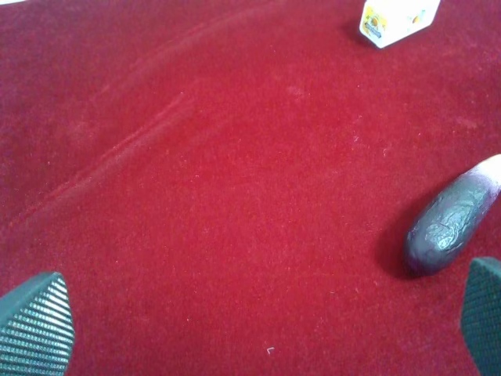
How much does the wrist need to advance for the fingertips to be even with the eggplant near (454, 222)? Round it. 23 centimeters
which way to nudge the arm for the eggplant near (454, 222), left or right right
